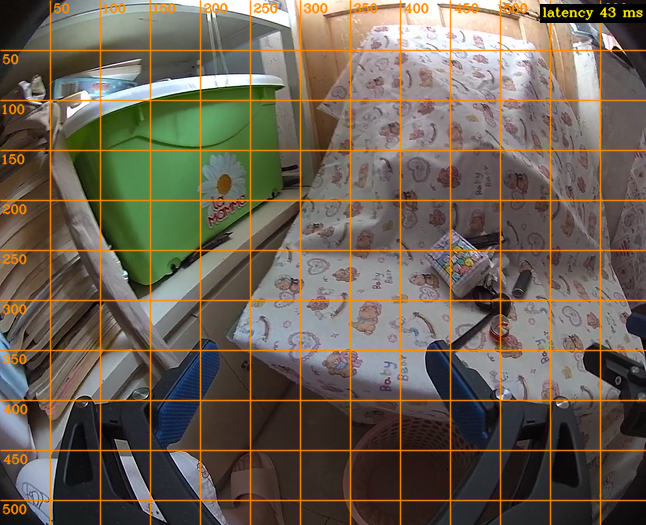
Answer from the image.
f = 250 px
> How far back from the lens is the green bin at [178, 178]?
28.7 cm
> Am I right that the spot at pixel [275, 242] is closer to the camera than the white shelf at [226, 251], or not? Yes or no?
no
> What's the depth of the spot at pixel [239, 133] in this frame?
36.8 cm
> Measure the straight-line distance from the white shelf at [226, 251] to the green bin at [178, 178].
13.6 cm
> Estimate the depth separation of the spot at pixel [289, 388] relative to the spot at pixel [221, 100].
31.8 cm
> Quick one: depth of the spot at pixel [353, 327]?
24.2 cm
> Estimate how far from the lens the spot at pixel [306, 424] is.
52.5 cm
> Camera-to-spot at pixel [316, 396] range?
58.8 cm
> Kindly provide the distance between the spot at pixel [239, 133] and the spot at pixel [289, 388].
61.2 cm
